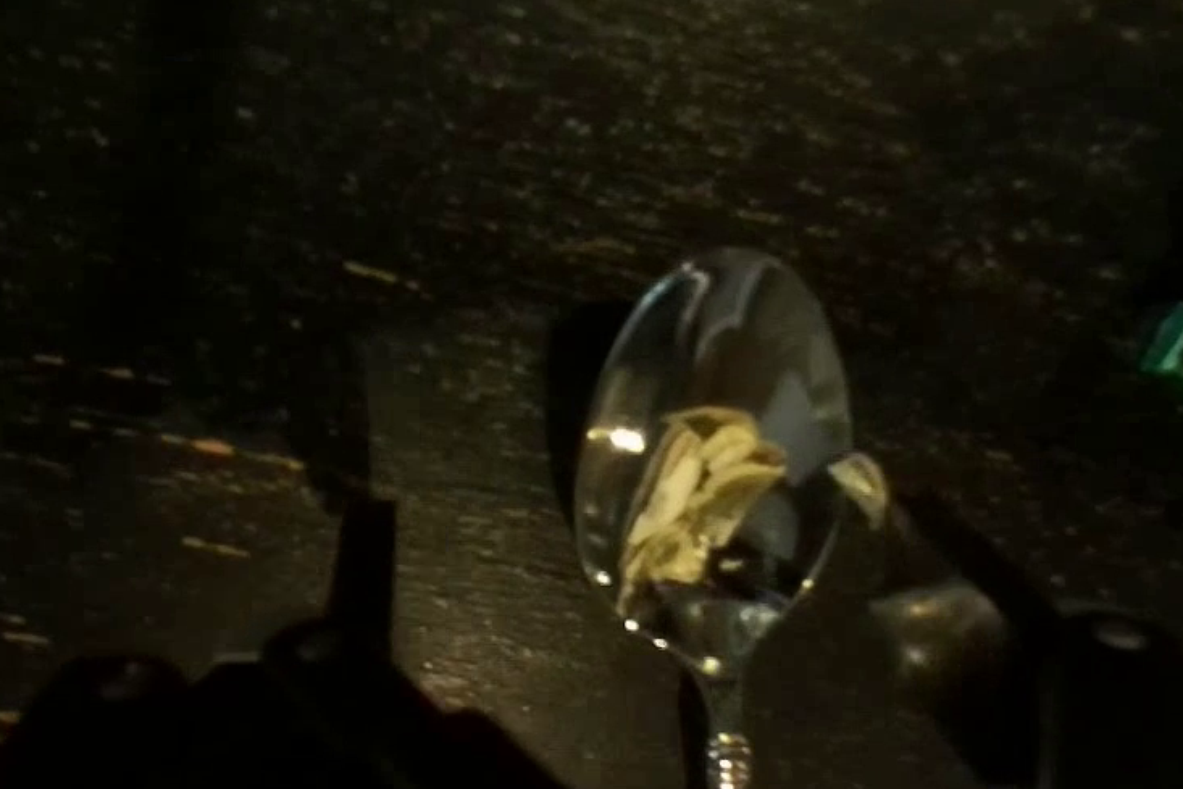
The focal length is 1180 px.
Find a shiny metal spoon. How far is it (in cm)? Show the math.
Pixel: (723, 476)
Endpoints: (580, 458), (819, 568)
Span in the image = sqrt((819 - 580)^2 + (568 - 458)^2) = 263 px
True span ≈ 3.8 cm
Distance = focal length * true span / span in the image = 1180 * 3.8 / 263 = 17.0 cm
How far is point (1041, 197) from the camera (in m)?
0.185
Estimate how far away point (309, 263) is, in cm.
17.5
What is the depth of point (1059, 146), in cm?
18.3
